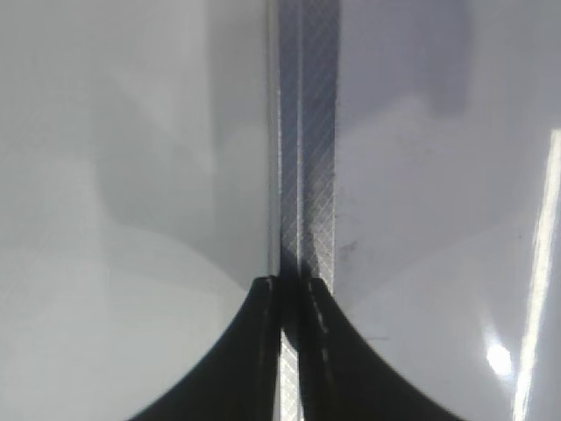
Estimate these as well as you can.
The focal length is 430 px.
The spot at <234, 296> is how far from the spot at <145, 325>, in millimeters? Straight line: 29 millimeters.
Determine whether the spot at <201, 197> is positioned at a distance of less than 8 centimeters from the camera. no
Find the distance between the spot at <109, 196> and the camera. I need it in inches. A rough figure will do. The depth is 5 inches.
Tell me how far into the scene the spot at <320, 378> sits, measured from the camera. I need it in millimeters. 74 millimeters or so.
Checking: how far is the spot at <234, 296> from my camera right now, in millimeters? About 138 millimeters from the camera.
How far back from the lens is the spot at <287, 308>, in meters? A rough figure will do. I'd say 0.13 meters.
